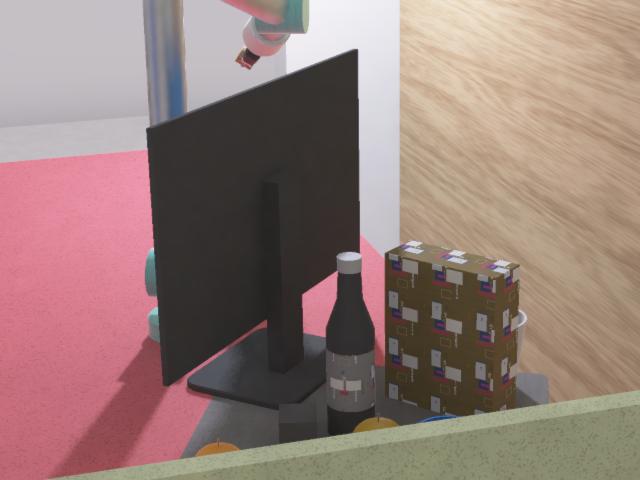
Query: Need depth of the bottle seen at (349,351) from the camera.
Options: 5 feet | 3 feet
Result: 5 feet
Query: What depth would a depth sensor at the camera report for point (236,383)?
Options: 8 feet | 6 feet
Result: 6 feet
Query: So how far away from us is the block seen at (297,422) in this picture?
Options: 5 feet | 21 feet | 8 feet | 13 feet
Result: 5 feet
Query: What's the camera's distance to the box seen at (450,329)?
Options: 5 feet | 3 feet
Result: 5 feet
